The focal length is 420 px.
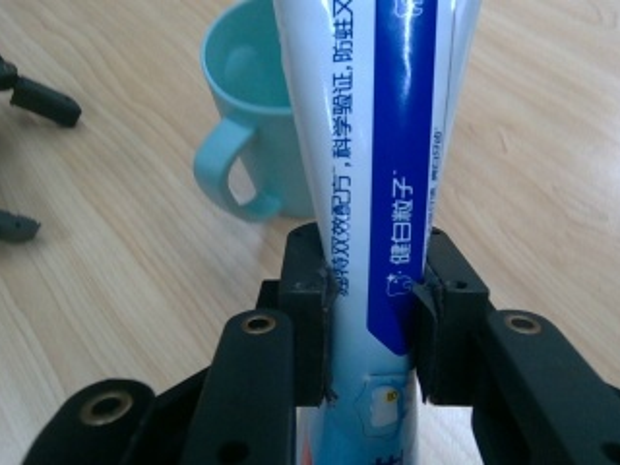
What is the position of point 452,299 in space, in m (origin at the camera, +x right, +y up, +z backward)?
(0.025, -0.012, -0.072)

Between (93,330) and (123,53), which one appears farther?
(123,53)

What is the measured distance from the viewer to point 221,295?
245 mm

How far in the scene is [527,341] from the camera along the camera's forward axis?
0.065 m

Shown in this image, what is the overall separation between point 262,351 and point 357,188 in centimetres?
3.2

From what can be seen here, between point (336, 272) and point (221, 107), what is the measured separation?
0.422 feet

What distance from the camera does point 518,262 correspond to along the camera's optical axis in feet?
0.793

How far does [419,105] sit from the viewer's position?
7.1 centimetres

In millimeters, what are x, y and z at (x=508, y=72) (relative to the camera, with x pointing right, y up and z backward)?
(152, 122, -314)

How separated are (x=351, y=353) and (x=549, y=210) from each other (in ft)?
0.749

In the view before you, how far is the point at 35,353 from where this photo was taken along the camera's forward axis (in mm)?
236

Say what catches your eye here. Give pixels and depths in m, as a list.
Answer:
- teal mug [250, 126]: 0.181 m

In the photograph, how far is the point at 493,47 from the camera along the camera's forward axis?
0.328 meters

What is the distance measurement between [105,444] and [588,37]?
0.414m

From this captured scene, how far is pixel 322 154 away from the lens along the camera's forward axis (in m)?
0.076

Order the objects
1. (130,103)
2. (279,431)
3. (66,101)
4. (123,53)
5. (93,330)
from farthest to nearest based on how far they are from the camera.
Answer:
1. (123,53)
2. (130,103)
3. (66,101)
4. (93,330)
5. (279,431)

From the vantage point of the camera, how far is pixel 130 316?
243 millimetres

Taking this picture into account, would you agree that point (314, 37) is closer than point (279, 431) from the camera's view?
No
